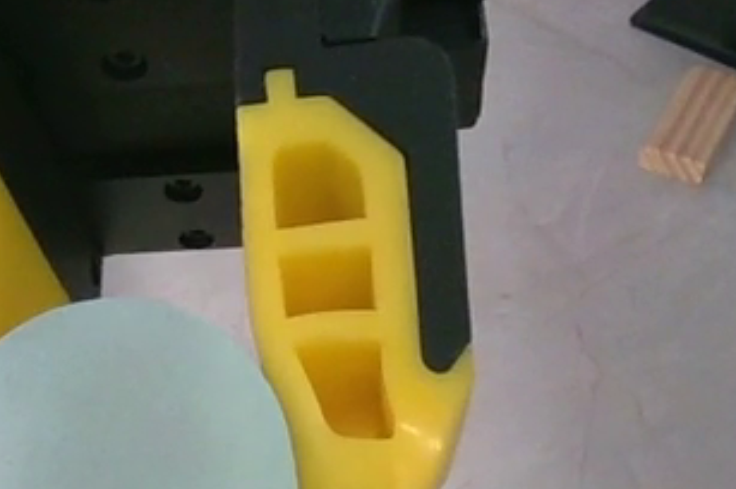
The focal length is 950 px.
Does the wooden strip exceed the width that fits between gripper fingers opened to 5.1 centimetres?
Nope.
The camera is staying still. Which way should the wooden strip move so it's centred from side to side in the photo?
Left.
